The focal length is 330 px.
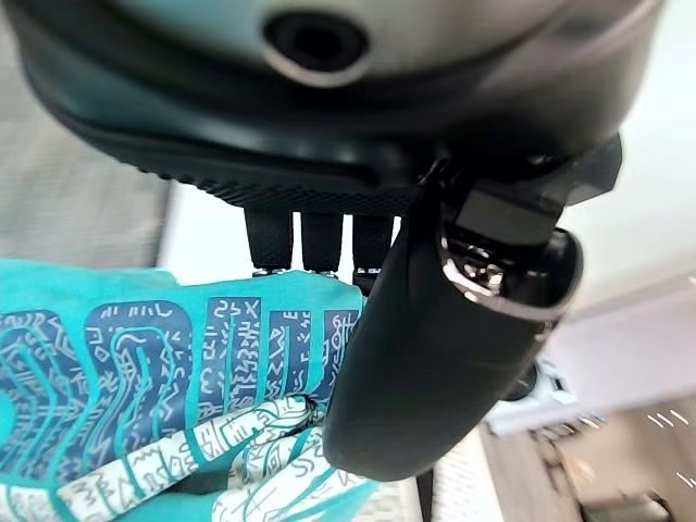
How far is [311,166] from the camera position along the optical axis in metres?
0.06

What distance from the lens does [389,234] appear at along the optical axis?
0.452 feet

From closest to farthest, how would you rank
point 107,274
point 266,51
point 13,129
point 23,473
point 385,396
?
point 266,51, point 385,396, point 23,473, point 107,274, point 13,129

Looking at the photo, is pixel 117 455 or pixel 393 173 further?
pixel 117 455

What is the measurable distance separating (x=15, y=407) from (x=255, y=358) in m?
0.07

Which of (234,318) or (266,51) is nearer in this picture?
(266,51)

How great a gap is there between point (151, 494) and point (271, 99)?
11.8cm

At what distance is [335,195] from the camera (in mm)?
94

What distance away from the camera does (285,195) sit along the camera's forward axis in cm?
9.7

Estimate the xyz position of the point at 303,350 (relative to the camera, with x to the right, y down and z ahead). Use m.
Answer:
(-0.023, 0.030, 0.128)

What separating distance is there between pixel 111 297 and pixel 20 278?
0.04 m

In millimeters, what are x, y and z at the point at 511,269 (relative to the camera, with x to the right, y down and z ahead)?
(28, -1, 62)

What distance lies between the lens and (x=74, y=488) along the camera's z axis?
98 mm

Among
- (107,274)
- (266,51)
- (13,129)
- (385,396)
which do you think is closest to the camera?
(266,51)

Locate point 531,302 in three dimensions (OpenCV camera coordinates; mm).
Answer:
(30, 5, 60)

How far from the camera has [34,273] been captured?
0.403 ft

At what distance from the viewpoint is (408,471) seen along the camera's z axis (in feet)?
0.27

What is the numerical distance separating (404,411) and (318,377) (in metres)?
0.06

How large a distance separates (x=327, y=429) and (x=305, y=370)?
0.04m

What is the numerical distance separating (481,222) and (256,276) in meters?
0.10

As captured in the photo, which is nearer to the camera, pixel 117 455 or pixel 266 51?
pixel 266 51

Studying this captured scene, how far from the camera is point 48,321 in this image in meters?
0.11

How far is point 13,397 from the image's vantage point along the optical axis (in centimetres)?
10.2
